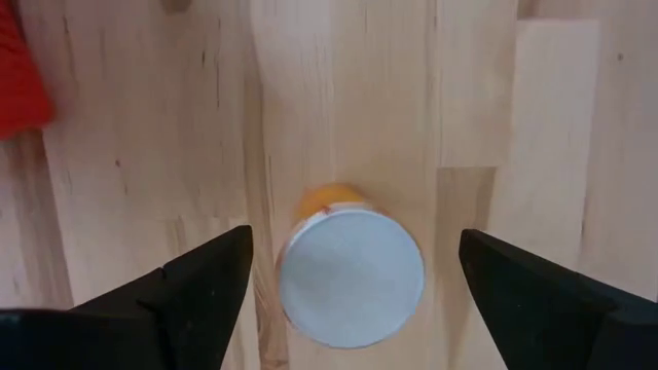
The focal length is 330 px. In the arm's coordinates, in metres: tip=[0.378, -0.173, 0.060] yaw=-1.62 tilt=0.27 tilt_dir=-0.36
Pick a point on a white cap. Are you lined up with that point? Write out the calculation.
White cap: at (351, 276)
Spot straight below the gripper: (361, 246)
Error right in the picture ≈ -0.005 m
Error up in the picture ≈ -0.007 m
Picture right, in the arm's axes = (cos(yaw), sin(yaw)) = (cos(-1.62), sin(-1.62)) = (-0.049, -0.999)
Picture up, in the arm's axes = (-sin(yaw), cos(yaw)) = (0.999, -0.049)
Move = error right × picture right + error up × picture up = -0.005 × (-0.049, -0.999) + (-0.007) × (0.999, -0.049) = (-0.007, 0.005) m
Goal = tip + move = (0.378, -0.173) + (-0.007, 0.005) = (0.371, -0.168) m
Distance to move = √((-0.007)² + 0.005²) = 0.009 m
Lined up (within 0.02 m)? 0.009 < 0.02, so yes
